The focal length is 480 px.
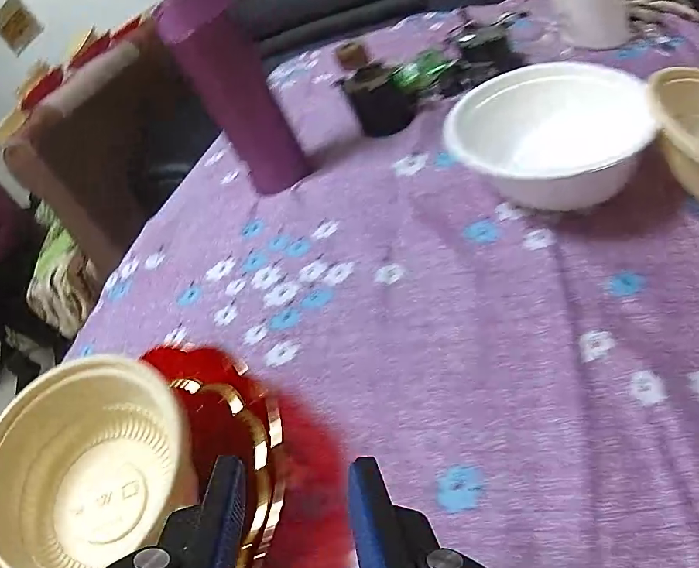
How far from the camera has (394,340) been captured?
0.280m

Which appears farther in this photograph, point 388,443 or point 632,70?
point 632,70

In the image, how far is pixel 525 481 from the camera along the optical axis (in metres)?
0.193

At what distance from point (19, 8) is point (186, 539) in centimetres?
274.2

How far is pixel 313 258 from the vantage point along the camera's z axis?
36.3cm

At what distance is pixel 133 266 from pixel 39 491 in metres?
0.279

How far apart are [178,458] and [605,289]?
0.240m

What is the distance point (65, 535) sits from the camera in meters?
0.209

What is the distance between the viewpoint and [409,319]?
0.286 metres

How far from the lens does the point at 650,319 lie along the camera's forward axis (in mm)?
219

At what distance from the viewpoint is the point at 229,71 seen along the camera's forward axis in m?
0.378

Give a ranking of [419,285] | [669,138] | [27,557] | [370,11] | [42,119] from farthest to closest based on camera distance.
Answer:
[370,11], [42,119], [419,285], [669,138], [27,557]

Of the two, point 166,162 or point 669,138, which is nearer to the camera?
point 669,138

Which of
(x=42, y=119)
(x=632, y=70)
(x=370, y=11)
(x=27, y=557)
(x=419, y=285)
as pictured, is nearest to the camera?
(x=27, y=557)

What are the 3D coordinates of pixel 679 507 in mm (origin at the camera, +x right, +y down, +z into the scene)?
(147, 88, 153)

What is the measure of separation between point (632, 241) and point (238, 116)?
0.331 meters

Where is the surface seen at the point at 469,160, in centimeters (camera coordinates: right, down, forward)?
(7.5, -7.7, 28.3)

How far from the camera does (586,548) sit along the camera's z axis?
160 millimetres

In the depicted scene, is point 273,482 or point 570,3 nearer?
point 273,482

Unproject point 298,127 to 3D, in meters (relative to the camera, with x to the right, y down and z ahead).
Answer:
(-0.057, -0.188, 0.546)

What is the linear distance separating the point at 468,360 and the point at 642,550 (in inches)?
5.36

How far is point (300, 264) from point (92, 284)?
1473 mm

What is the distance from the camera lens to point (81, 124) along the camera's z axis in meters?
1.240
